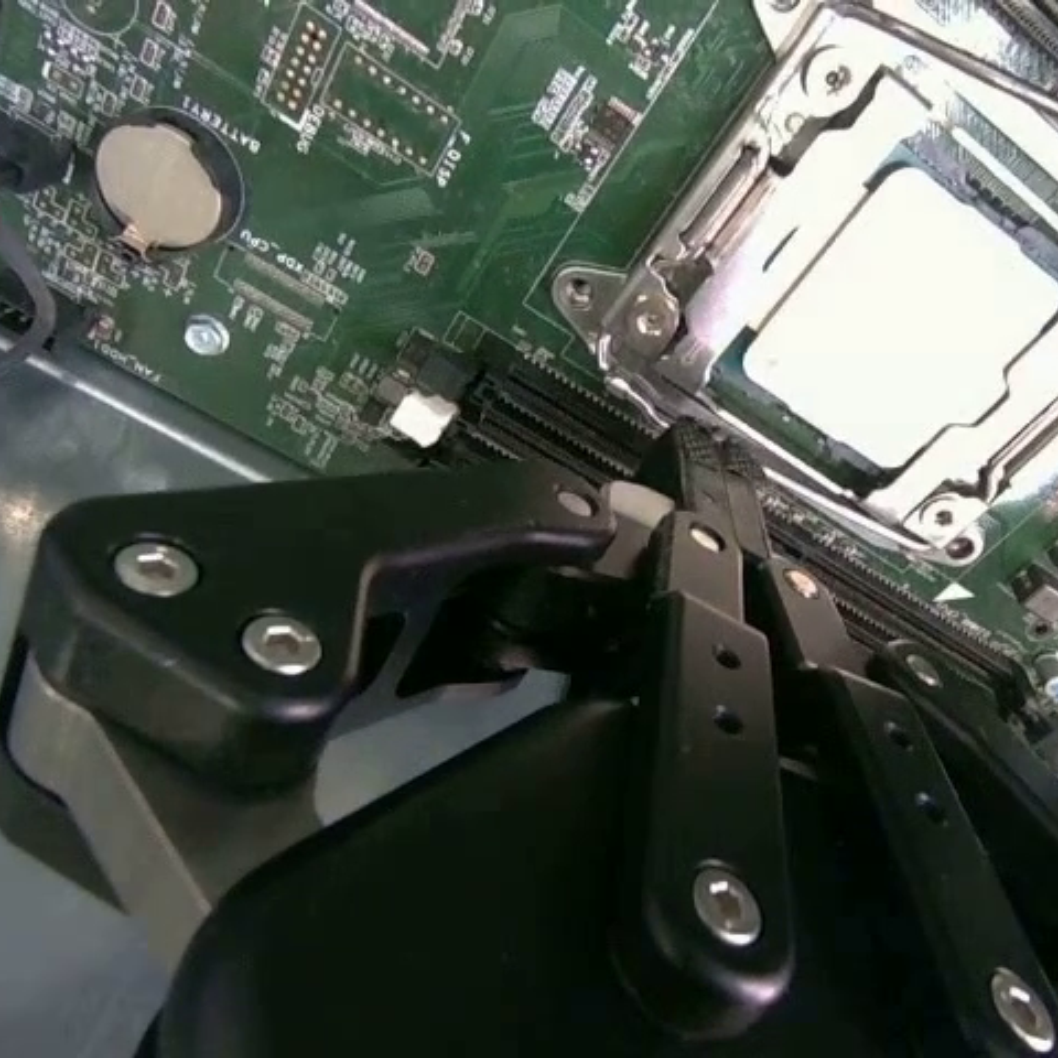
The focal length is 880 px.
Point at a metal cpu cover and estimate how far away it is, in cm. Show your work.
Pixel: (909, 329)
Endpoints: (776, 462), (1033, 113)
Span in the image = sqrt((1033 - 776)^2 + (462 - 113)^2) = 433 px
Real span ≈ 7.1 cm
Distance from the camera = focal length * real span / span in the image = 880 * 7.1 / 433 = 14.4 cm
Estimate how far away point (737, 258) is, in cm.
14.3
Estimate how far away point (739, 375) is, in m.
0.16
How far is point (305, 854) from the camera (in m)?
0.06
